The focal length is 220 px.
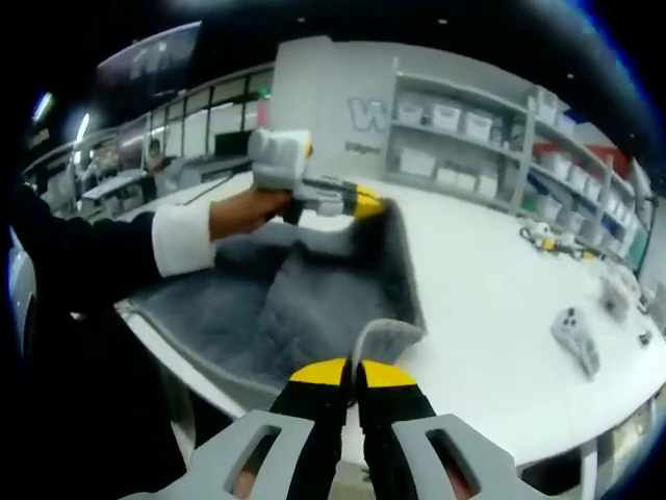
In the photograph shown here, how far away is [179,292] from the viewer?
0.751 feet

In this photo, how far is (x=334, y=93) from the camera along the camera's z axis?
7.480ft

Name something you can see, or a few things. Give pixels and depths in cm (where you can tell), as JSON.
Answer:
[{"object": "dark grey towel", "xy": [312, 297]}, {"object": "white table", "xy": [488, 302], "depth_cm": 28.5}]

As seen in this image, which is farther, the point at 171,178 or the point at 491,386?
the point at 171,178

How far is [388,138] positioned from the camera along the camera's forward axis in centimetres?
232.1

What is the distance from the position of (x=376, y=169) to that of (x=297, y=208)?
2.685 meters

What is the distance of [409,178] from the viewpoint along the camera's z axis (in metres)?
2.189

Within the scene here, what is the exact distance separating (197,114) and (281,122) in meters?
2.586

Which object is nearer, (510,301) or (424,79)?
(510,301)

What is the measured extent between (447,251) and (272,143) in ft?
1.269

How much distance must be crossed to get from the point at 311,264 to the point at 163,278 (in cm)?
23.3

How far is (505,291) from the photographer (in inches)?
12.45

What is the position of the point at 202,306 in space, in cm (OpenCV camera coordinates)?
(-16.9, 5.6, 21.6)

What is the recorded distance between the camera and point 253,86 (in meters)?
2.706

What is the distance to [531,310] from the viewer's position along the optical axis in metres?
0.269

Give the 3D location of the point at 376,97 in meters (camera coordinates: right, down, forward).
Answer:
(0.376, -2.043, 2.226)

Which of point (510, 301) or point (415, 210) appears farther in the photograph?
point (415, 210)

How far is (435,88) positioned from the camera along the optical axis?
1706 mm
